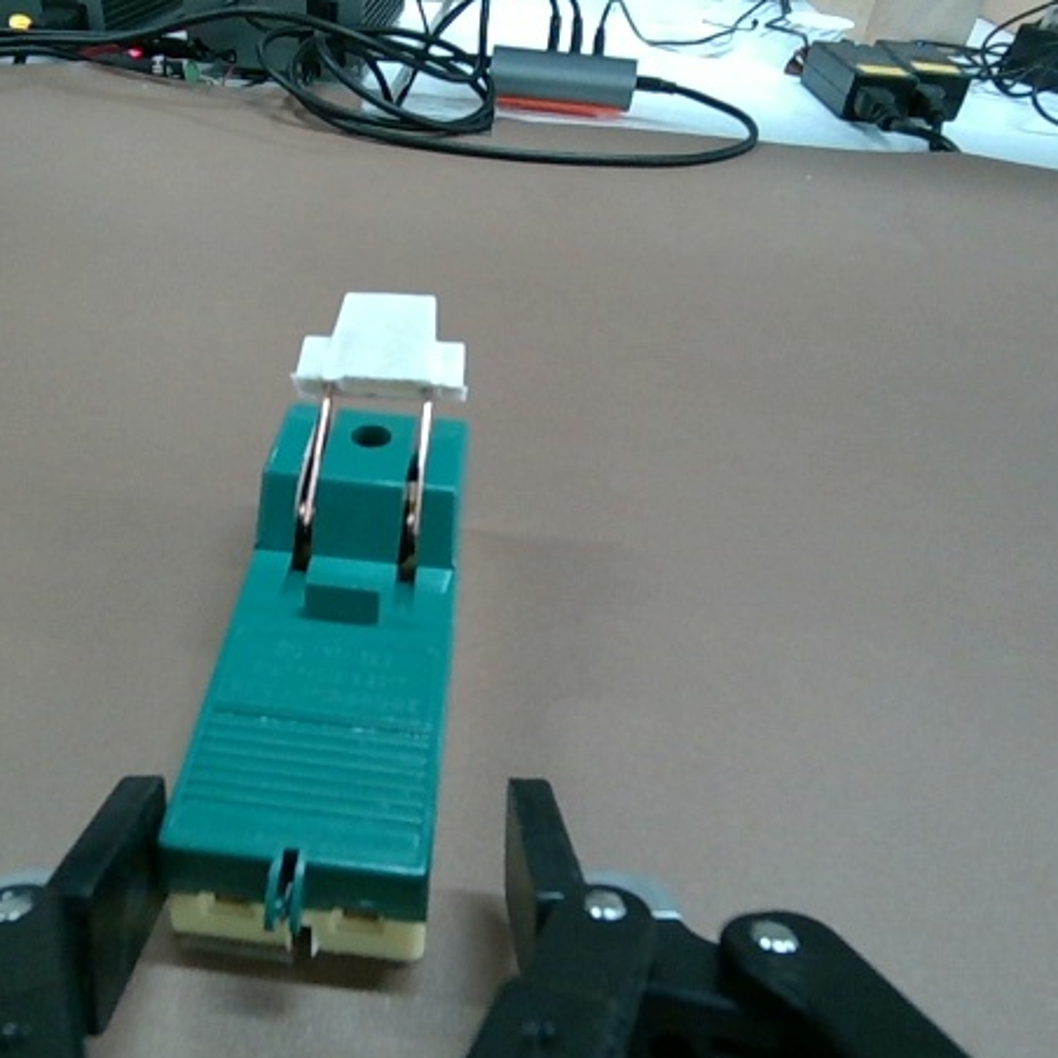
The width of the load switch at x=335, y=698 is 4 cm.
